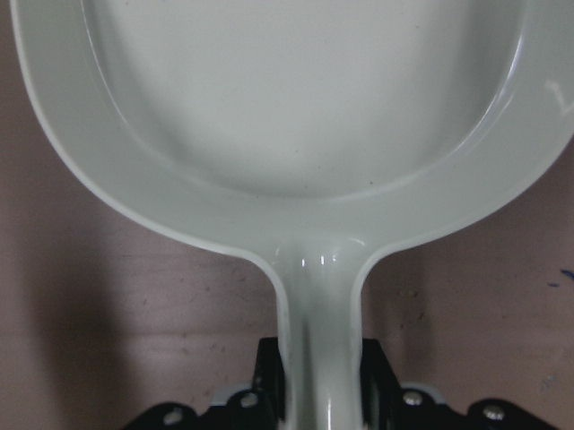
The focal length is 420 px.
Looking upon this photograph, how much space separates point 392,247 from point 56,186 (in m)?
0.21

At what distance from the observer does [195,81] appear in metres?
0.21

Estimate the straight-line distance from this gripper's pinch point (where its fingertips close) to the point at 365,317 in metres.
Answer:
0.10

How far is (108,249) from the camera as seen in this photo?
0.835 feet

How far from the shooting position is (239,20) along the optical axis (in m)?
0.20

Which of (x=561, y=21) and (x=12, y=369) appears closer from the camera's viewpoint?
(x=561, y=21)

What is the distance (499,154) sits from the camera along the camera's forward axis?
168mm

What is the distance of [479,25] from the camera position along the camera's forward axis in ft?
0.63

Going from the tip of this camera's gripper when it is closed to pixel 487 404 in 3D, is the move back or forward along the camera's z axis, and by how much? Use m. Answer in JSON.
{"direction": "back", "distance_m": 0.054}

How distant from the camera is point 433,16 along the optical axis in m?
0.20

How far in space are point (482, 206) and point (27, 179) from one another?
250 millimetres

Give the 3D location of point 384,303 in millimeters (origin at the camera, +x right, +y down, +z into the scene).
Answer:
(58, 54, 253)

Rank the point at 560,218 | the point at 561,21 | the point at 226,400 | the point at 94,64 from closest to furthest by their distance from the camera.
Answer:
the point at 226,400 < the point at 561,21 < the point at 94,64 < the point at 560,218

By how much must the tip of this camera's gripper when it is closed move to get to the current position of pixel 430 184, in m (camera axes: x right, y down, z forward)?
(0.051, -0.071, 0.025)

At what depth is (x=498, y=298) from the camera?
251mm

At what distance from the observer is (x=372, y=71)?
205 millimetres

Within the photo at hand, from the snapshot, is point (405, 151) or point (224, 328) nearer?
point (405, 151)

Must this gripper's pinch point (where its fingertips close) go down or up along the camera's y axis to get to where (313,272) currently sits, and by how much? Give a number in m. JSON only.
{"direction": "up", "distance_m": 0.036}

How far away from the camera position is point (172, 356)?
0.854 ft

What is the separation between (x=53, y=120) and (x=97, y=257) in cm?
12.2

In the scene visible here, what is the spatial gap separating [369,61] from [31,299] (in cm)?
24.4

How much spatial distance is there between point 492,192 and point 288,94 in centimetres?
10.6

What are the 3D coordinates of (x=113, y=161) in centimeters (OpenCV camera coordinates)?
(-7.3, -2.2, 17.3)

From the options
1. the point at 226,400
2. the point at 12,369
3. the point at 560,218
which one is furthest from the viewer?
the point at 12,369

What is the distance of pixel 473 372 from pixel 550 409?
55 mm

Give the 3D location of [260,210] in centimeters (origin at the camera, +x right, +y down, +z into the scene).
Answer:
(-1.3, -0.2, 19.3)

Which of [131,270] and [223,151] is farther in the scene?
[131,270]
